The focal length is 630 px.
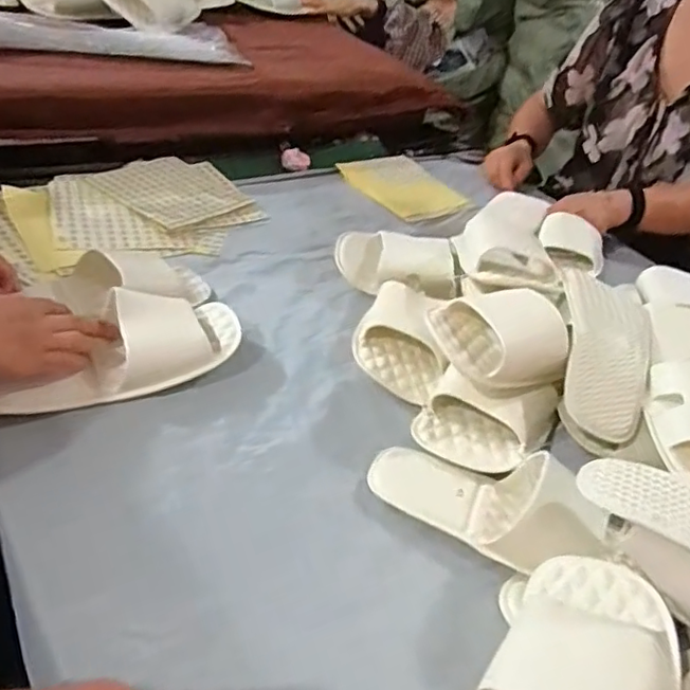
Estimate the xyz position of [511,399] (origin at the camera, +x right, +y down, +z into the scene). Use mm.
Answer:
(159, 52, 606)

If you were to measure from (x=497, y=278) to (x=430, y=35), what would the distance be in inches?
45.95

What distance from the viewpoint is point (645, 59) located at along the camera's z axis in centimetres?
116.6

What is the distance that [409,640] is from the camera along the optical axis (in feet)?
1.474

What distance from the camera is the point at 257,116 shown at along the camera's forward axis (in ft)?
3.387

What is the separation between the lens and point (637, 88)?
1.183 m

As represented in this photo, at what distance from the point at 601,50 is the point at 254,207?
0.775 metres

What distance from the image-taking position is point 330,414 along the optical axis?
2.021 ft

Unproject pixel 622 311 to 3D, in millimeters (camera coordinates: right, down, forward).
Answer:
(303, -36, 693)

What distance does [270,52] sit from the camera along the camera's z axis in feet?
3.918

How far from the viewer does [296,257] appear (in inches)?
32.71

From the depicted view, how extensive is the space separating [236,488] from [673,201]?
2.883ft

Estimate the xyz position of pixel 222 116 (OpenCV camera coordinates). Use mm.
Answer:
(-192, -358, 996)

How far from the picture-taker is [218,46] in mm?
1068

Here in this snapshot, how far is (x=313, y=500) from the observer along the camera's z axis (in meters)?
0.525

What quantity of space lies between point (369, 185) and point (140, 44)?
1.379 ft

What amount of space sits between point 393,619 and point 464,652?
0.177 ft

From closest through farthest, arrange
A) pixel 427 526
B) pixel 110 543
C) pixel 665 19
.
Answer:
pixel 110 543, pixel 427 526, pixel 665 19

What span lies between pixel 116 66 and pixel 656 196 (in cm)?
88.5

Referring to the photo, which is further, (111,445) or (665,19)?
(665,19)

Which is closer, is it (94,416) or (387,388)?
(94,416)

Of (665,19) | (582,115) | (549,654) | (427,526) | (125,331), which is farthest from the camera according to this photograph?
(582,115)
